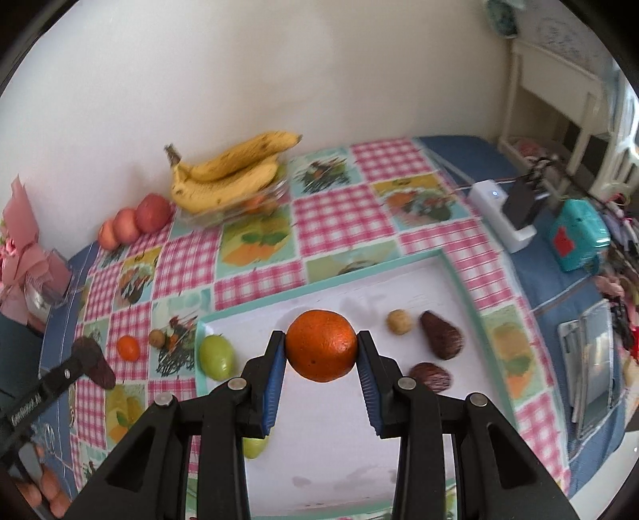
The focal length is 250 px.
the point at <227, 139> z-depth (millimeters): 384
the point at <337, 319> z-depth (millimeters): 115
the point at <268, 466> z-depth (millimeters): 187
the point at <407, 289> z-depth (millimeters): 260
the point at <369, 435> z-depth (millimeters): 192
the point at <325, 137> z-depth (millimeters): 415
